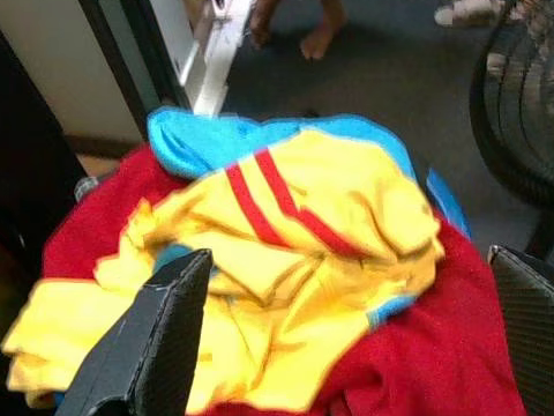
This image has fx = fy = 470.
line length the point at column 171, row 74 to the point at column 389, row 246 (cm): 95
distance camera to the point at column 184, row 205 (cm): 31
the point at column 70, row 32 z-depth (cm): 91
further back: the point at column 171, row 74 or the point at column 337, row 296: point at column 171, row 74
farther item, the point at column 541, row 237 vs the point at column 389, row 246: point at column 541, row 237
